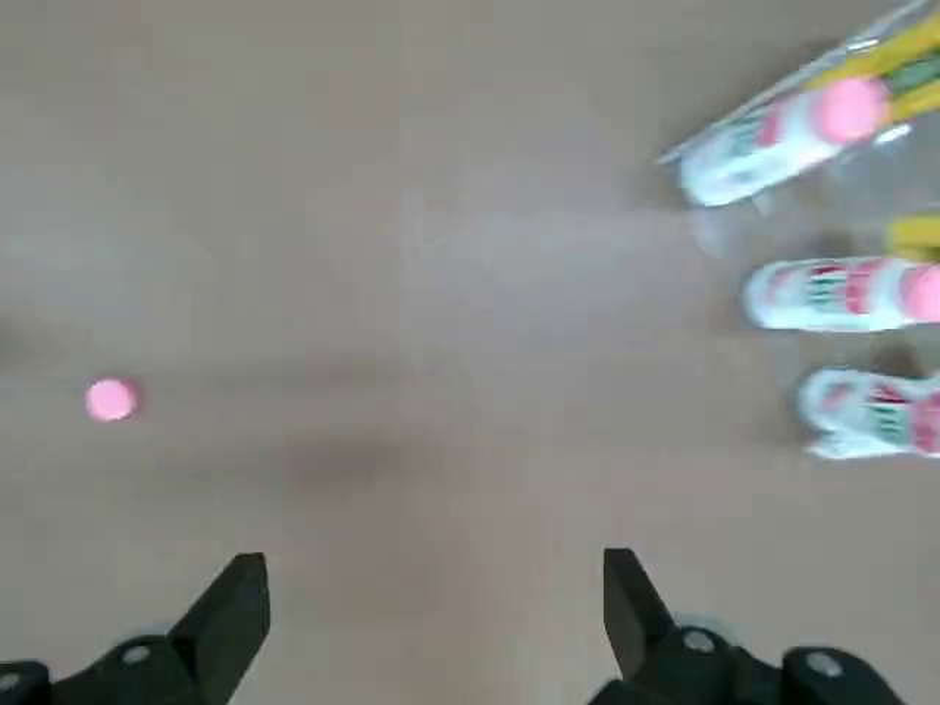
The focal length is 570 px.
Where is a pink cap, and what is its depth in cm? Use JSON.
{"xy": [112, 398], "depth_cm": 54.5}
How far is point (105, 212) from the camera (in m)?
0.533
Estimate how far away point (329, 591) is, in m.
0.583
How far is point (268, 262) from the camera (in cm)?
54.6
